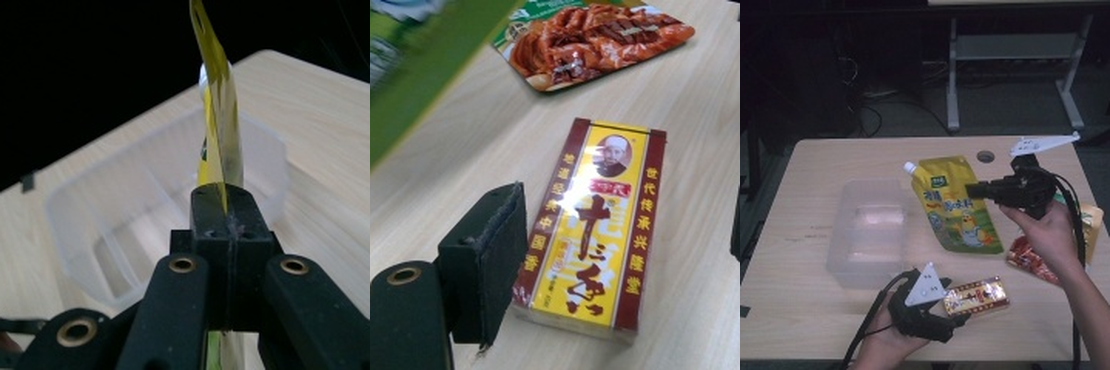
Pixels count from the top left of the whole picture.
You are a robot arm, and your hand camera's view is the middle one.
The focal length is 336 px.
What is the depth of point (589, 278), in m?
0.150
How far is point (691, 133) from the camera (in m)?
0.239
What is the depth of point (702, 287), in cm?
17.3
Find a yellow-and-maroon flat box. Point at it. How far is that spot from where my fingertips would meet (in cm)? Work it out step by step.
Where the fingertips would meet: at (630, 207), depth ≈ 11.4 cm
Yellow-and-maroon flat box: at (595, 231), depth ≈ 16.4 cm
Ahead = object depth - fingertip depth = 16.4 - 11.4 = 5.0 cm
Right of the fingertips ≈ -1.2 cm
Down from the fingertips ≈ 1.5 cm
Distance = sqrt(ahead^2 + right^2 + down^2) = sqrt(5.0^2 + (-1.2)^2 + 1.5^2) = 5.4 cm
